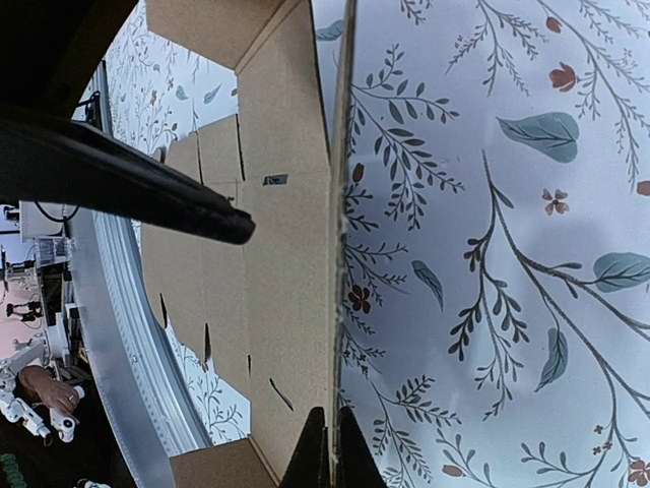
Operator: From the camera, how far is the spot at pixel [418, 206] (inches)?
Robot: 5.8 in.
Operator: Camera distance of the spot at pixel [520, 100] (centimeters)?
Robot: 11.5 cm.
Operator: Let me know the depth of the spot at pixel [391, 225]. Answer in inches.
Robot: 6.2 in.
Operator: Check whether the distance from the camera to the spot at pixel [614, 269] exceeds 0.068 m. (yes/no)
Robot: Yes.
